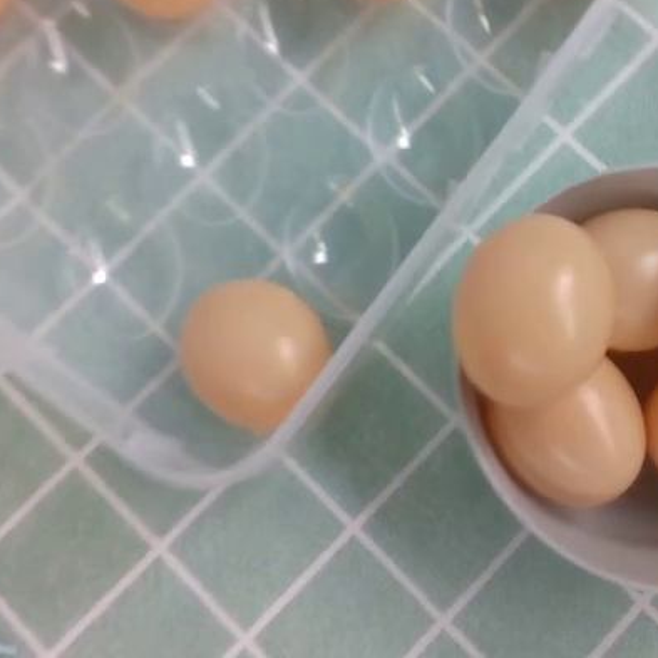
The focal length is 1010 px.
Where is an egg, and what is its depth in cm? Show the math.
Position in the image: (255, 352)
Endpoints: (206, 406), (292, 292)
Span in the image = √((292 − 206)² + (406 − 292)²) = 143 px
Physical span ≈ 4.1 cm
Distance = focal length × physical span / span in the image = 1010 × 4.1 / 143 = 29.0 cm
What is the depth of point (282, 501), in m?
0.308
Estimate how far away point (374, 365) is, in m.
0.317
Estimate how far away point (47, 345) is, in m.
0.322
